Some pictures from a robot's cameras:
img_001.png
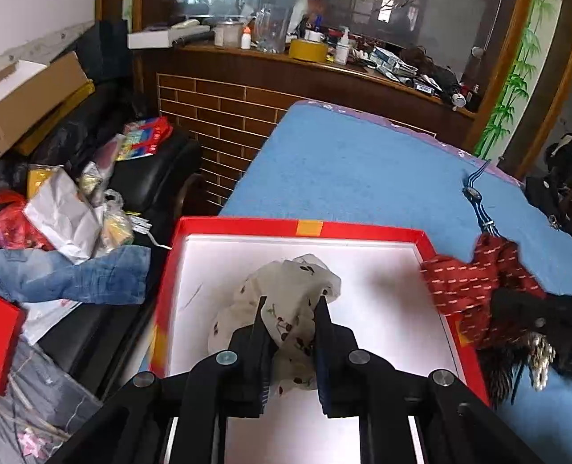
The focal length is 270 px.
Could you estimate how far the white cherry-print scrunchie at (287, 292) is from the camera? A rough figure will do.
12 cm

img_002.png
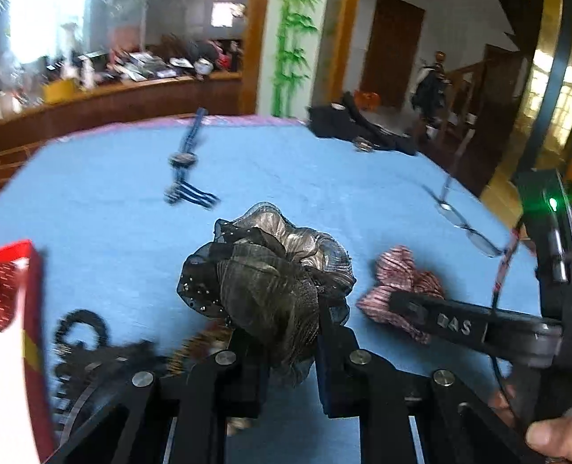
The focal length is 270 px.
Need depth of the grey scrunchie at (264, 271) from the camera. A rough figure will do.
9 cm

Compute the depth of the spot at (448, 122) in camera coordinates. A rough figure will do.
252 cm

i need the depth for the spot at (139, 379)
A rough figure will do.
7 cm

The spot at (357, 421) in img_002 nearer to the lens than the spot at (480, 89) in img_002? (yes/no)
yes

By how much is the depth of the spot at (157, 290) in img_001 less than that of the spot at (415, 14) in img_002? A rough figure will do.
233 cm

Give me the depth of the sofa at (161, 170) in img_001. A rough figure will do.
77 cm

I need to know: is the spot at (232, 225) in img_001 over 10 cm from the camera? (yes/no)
yes

